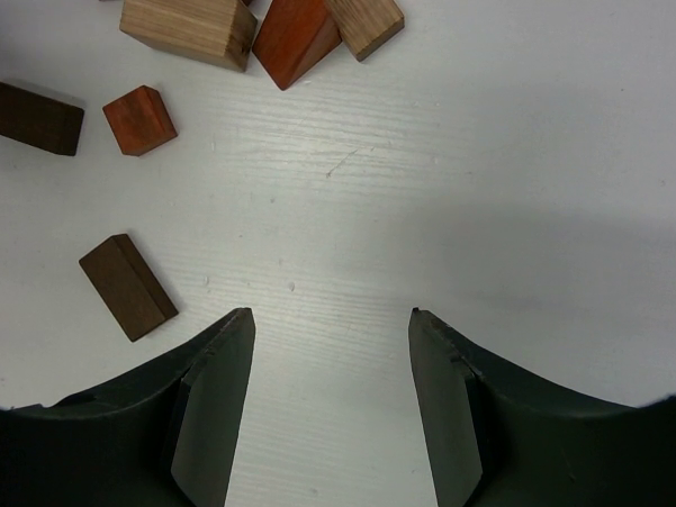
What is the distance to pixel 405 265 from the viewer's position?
24.6cm

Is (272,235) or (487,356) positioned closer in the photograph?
(487,356)

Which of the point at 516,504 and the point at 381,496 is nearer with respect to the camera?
the point at 516,504

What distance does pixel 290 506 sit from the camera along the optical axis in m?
0.28

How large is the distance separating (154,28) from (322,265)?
0.15 meters

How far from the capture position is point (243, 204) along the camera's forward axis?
25.4 cm

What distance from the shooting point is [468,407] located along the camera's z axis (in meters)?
0.08

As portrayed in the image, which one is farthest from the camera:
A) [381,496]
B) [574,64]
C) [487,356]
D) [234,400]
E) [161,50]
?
[381,496]

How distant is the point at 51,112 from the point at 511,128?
0.835ft

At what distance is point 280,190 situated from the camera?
0.25m

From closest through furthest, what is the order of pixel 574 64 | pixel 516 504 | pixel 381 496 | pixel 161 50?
1. pixel 516 504
2. pixel 574 64
3. pixel 161 50
4. pixel 381 496

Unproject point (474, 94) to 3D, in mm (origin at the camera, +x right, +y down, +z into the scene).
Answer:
(70, -82, 229)

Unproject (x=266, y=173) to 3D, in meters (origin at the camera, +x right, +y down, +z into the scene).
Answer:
(-0.041, -0.045, 0.250)

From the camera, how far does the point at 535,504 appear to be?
0.06 metres

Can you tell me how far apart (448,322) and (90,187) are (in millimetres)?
227

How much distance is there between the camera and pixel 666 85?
8.54 inches

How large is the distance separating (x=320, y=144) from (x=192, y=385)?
0.18 m

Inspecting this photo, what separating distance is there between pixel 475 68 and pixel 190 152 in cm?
16.2

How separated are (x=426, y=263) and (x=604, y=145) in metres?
0.11

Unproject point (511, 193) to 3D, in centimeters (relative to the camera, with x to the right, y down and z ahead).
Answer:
(9.1, -3.1, 23.3)

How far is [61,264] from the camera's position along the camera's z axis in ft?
0.90

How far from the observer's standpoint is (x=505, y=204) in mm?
234

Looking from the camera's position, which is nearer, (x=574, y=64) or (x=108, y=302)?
(x=574, y=64)
